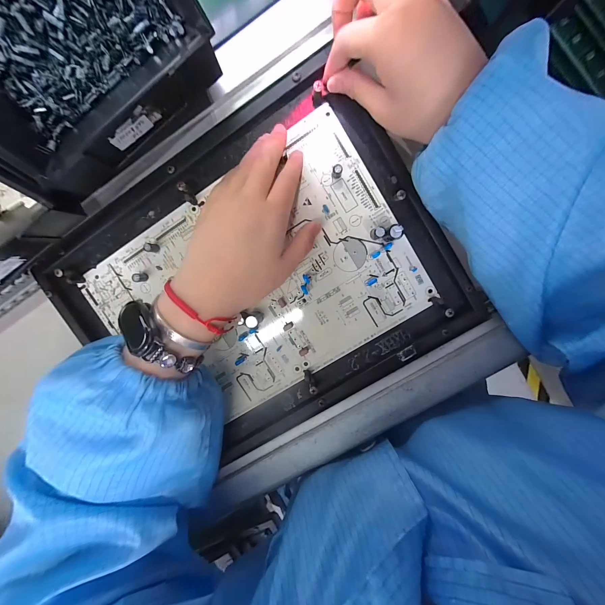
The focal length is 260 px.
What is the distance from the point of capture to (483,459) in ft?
0.622

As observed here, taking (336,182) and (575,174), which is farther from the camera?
(336,182)

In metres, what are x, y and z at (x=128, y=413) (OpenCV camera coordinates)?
(-0.106, 0.068, 0.158)

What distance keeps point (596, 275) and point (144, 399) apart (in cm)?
31.5

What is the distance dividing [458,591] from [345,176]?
0.889 ft

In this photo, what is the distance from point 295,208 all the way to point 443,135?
12.1cm

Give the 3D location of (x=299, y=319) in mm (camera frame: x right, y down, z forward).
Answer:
(-2, 16, 245)

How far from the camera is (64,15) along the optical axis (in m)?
0.196

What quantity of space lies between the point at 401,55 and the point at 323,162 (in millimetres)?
86

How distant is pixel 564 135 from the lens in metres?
0.138

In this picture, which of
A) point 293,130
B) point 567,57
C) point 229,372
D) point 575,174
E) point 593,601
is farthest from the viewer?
point 567,57

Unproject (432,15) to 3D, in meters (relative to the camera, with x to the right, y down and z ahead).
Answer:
(0.072, -0.160, 0.144)

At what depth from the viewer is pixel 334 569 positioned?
0.181 m

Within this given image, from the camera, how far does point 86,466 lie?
0.519 ft

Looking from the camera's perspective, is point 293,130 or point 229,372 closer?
point 293,130

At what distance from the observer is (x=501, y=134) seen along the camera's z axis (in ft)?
0.470

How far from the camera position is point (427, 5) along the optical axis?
0.143m

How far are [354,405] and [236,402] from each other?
0.116 metres

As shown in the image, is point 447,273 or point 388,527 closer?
point 388,527

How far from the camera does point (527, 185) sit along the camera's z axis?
5.96 inches

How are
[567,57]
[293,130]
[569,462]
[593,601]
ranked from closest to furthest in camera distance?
[593,601] < [569,462] < [293,130] < [567,57]

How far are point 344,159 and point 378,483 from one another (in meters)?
0.273

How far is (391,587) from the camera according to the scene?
0.415 ft
